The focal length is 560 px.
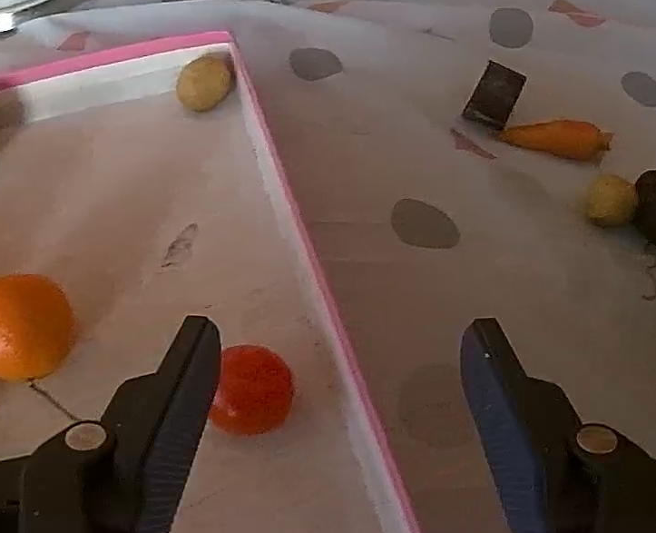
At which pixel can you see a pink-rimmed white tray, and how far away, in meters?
(298, 241), 0.196 meters

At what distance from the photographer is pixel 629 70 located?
324 millimetres

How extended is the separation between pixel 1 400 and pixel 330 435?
11.7 cm

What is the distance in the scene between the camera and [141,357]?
189mm

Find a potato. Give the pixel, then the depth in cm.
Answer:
(205,82), 25.4 cm

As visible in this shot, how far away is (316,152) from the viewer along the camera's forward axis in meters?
0.253

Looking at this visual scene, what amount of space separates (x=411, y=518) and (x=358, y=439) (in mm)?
38

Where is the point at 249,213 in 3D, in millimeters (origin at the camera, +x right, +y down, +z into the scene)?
(-32, -21, 229)

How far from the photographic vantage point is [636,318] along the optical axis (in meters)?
0.211

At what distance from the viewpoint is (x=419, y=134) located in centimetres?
26.4

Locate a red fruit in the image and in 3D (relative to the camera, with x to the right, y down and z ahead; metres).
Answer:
[253, 389], at (-0.022, 0.037, 0.162)

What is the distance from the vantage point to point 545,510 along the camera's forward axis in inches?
2.73

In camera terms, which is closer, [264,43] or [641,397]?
[641,397]

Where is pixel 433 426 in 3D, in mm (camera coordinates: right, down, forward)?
(35, 55, 181)

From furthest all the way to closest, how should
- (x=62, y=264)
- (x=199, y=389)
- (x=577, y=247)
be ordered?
1. (x=577, y=247)
2. (x=62, y=264)
3. (x=199, y=389)

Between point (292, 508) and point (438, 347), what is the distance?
0.078 metres

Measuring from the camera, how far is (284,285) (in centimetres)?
21.0

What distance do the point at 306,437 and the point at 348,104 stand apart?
16.8 cm

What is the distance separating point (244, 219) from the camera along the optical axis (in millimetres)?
227

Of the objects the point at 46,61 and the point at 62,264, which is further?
the point at 46,61
